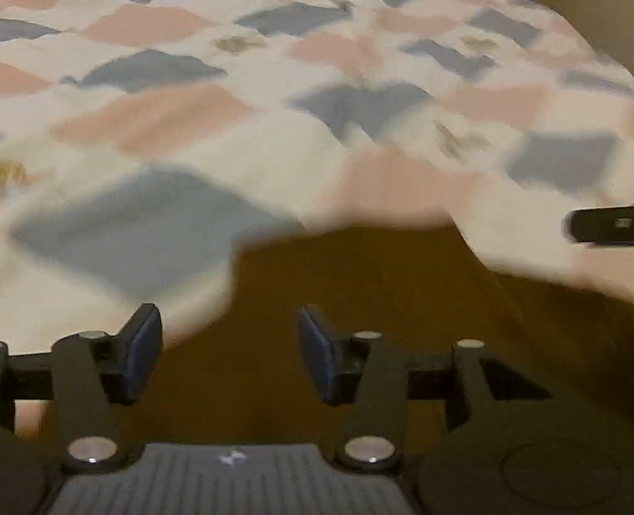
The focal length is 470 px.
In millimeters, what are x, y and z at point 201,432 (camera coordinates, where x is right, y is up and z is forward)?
(-56, -91, 224)

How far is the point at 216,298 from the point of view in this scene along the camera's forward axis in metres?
0.292

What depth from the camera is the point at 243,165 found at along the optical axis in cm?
37.1

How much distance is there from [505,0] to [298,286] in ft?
3.214

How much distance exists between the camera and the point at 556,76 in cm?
61.5

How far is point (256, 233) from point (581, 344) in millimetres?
260

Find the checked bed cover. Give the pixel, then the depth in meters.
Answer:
(114, 80), 0.450 meters

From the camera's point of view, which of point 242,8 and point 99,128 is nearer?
point 99,128

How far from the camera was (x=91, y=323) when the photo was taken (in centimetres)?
26.7

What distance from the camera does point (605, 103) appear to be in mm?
544

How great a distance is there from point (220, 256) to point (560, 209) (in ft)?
1.084

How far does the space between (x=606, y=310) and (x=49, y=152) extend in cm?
49.0

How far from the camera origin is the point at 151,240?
12.42 inches

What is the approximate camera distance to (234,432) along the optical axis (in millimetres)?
227

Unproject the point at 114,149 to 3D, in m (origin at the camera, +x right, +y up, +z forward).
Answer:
(-0.169, 0.089, 0.359)

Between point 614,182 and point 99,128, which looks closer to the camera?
point 99,128

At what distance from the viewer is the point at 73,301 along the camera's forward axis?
27.3 cm

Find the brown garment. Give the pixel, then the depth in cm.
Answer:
(368, 302), 29.9 cm
